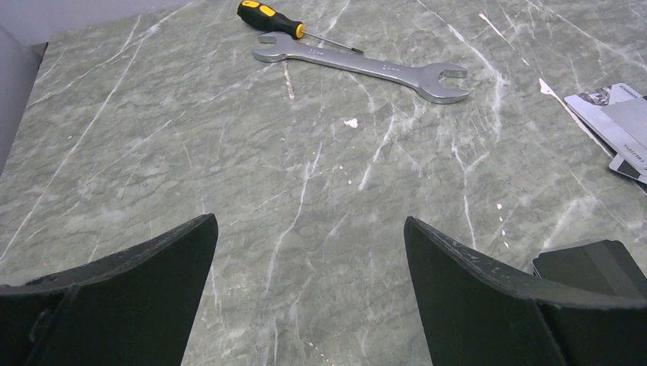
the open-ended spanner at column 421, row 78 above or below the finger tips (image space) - above
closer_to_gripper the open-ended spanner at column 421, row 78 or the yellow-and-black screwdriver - the open-ended spanner
